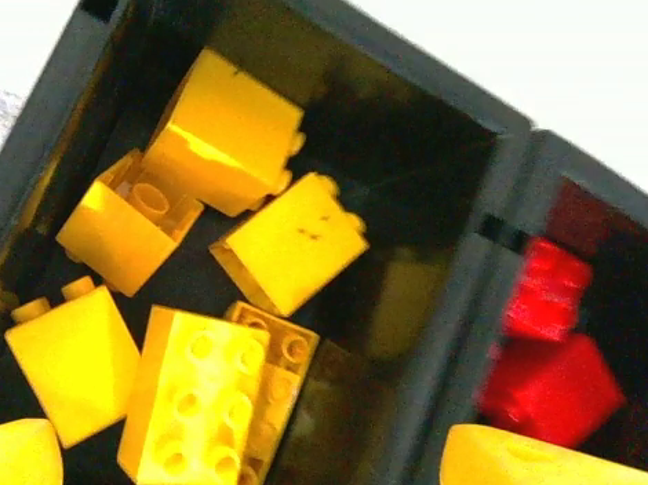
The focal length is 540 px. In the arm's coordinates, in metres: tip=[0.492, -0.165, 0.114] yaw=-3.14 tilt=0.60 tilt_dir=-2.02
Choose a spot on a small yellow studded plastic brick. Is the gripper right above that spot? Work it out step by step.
Small yellow studded plastic brick: at (190, 404)
Where the gripper would land: (193, 392)
Gap right in the picture ~ 0.000 m
Gap up in the picture ~ -0.003 m
Picture right, in the arm's axes = (cos(yaw), sin(yaw)) = (cos(-3.14), sin(-3.14)) = (-1.000, -0.002)
Picture up, in the arm's axes = (-sin(yaw), cos(yaw)) = (0.002, -1.000)
Move = gap right * picture right + gap up * picture up = 0.000 * (-1.000, -0.002) + (-0.003) * (0.002, -1.000) = (0.000, 0.003) m
New position = tip + move = (0.492, -0.165) + (0.000, 0.003) = (0.492, -0.162) m
Length of the move = sqrt(0.000**2 + 0.003**2) = 0.003 m
Lined up (within 0.02 m)? 0.003 < 0.02, so yes
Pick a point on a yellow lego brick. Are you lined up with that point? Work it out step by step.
Yellow lego brick: at (290, 251)
Where the gripper would land: (193, 392)
Gap right in the picture ~ 0.036 m
Gap up in the picture ~ 0.042 m
Picture right, in the arm's axes = (cos(yaw), sin(yaw)) = (cos(-3.14), sin(-3.14)) = (-1.000, -0.002)
Picture up, in the arm's axes = (-sin(yaw), cos(yaw)) = (0.002, -1.000)
Move = gap right * picture right + gap up * picture up = 0.036 * (-1.000, -0.002) + 0.042 * (0.002, -1.000) = (-0.036, -0.042) m
New position = tip + move = (0.492, -0.165) + (-0.036, -0.042) = (0.456, -0.207) m
Length of the move = sqrt((-0.036)**2 + (-0.042)**2) = 0.055 m
Lined up (within 0.02 m)? 0.055 >= 0.02, so no
